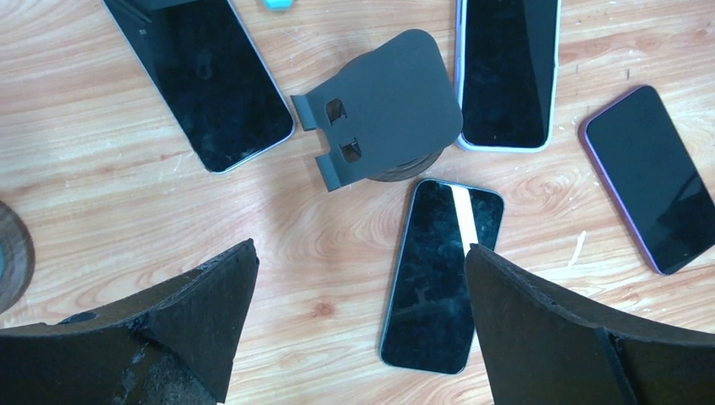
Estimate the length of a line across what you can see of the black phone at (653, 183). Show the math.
Real size ≈ 14.7 cm
Opposite edges: (612, 103), (693, 259)
Size in the image = √((693 - 612)² + (259 - 103)²) = 176 px
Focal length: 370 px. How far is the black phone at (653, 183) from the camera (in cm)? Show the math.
Distance = focal length · real size / size in the image = 370 · 14.7 / 176 = 30.9 cm
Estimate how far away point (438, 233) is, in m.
0.271
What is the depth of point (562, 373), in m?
0.078
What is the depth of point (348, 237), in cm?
27.2
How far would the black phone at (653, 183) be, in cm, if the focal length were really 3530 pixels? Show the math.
Distance = focal length · real size / size in the image = 3530 · 14.7 / 176 = 294.8 cm
